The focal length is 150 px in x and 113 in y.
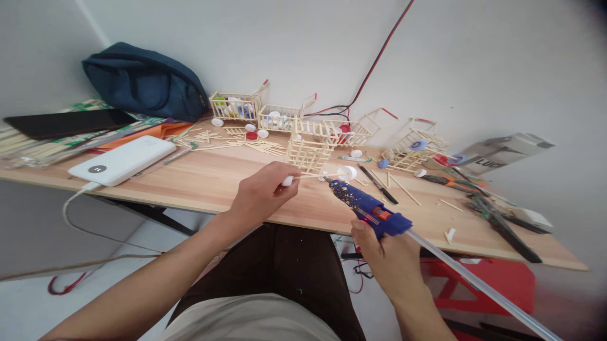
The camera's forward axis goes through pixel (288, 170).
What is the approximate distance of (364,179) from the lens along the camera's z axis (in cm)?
39.4

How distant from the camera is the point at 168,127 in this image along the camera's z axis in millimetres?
350

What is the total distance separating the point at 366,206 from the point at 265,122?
0.365 meters

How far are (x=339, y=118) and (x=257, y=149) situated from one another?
0.280 meters

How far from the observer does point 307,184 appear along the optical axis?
13.52 inches

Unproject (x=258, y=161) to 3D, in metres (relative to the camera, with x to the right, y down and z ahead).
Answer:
(-0.074, -0.030, 0.370)

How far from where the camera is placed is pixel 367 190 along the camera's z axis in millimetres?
365

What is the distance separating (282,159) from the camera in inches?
15.44

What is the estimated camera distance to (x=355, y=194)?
0.585 ft

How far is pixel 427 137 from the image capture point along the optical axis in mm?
370

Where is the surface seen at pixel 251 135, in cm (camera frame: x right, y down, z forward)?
(-10.6, -13.6, 43.6)

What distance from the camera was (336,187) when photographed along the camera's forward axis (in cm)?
19.9

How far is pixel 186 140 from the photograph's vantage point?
1.232 feet

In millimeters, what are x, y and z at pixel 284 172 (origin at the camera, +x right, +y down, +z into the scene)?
(-5, 3, 178)

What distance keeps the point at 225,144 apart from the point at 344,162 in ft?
1.091

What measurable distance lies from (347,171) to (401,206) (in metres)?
0.214

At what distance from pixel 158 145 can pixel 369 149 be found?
1.902ft
